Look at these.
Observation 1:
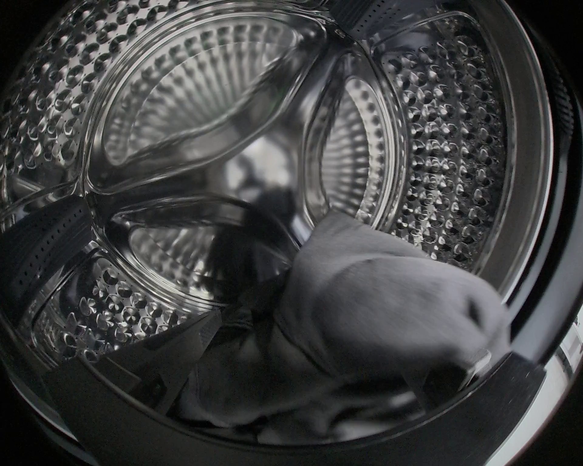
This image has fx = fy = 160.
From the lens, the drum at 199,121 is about 13 centimetres away.
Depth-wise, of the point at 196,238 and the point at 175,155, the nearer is the point at 175,155.
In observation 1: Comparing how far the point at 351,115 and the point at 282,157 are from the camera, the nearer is the point at 282,157.
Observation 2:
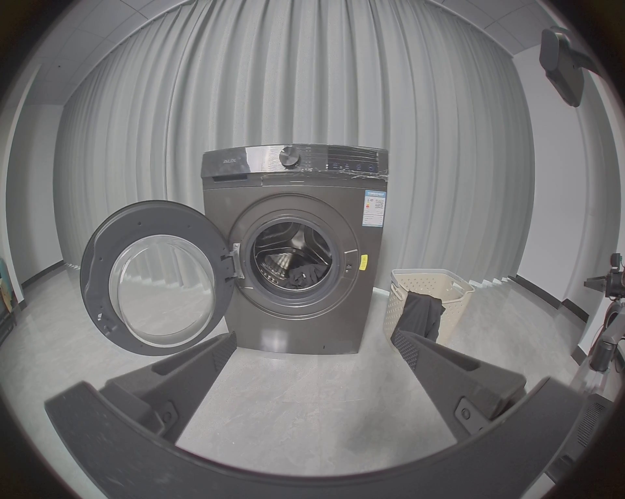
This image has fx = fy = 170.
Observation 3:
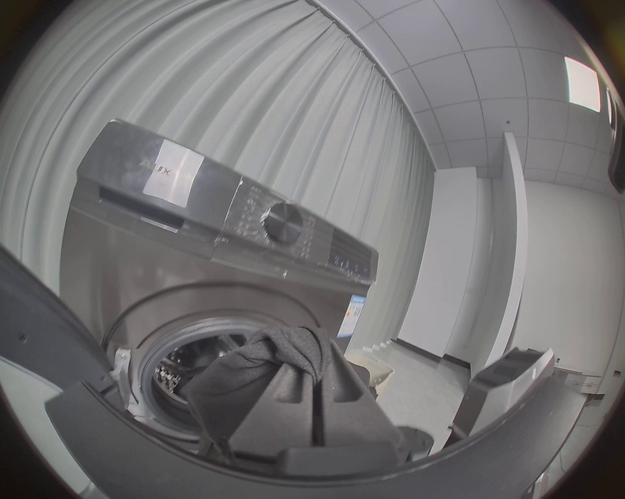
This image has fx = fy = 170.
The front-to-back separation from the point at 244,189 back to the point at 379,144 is 107 centimetres.
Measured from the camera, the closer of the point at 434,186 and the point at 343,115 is the point at 343,115.
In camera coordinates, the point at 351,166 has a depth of 110 centimetres.
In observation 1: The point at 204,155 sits 14 centimetres from the camera.
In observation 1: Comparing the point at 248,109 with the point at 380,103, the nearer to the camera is the point at 248,109.
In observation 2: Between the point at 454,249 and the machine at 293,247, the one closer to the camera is the machine at 293,247.
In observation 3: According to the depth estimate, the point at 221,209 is 20 centimetres from the camera.
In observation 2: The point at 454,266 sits 115 centimetres from the camera.
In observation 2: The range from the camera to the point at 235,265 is 57 centimetres.
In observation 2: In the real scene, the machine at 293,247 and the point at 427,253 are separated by 102 centimetres, point to point.
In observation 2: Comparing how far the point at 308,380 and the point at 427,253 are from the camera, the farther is the point at 427,253.
